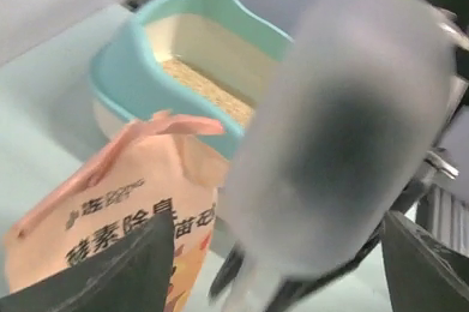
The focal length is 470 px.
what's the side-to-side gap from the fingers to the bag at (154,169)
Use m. left by 0.100 metres
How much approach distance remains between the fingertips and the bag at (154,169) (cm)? ~14.9 centimetres
